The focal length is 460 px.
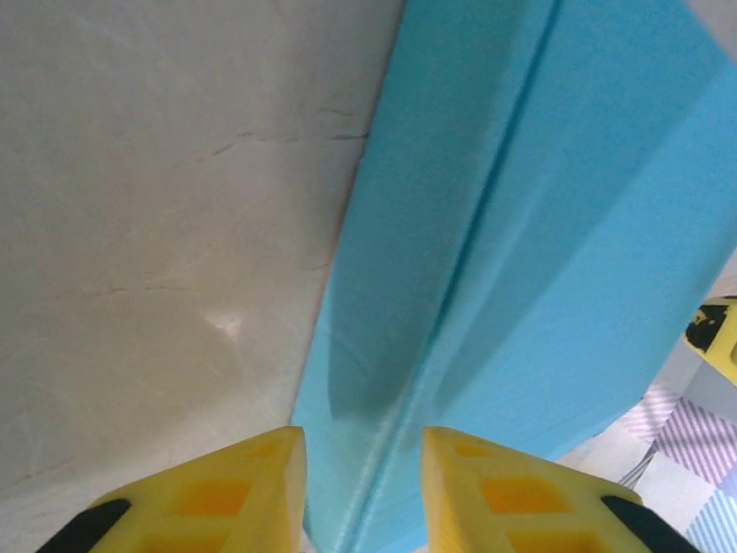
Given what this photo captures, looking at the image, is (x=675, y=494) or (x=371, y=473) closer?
(x=371, y=473)

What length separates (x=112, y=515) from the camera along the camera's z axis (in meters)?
0.059

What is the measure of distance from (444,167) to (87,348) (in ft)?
0.219

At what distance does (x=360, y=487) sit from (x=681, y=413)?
2.278 ft

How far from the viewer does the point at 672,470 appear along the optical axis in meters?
0.641

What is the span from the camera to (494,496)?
7.1 centimetres

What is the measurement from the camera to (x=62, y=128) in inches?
2.29

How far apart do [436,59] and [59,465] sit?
3.79 inches

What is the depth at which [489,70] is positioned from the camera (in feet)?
0.241

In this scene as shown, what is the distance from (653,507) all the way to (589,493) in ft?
2.528

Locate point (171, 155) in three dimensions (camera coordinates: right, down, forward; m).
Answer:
(-0.030, -0.018, 0.068)

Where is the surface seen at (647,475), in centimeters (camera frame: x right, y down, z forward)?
(40.7, 29.0, 66.5)

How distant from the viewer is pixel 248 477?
69mm

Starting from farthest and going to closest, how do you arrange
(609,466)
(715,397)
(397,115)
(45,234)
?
(715,397), (609,466), (397,115), (45,234)

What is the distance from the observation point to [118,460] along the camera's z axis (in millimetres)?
86

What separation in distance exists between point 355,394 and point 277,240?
37mm

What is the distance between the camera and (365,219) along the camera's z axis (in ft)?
0.297

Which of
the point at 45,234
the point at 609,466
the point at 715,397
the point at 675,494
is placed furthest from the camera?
the point at 675,494

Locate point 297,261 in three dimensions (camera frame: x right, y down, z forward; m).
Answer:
(-0.014, -0.003, 0.093)

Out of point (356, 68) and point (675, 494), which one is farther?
point (675, 494)

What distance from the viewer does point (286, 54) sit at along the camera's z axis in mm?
73

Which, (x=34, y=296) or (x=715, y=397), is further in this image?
(x=715, y=397)
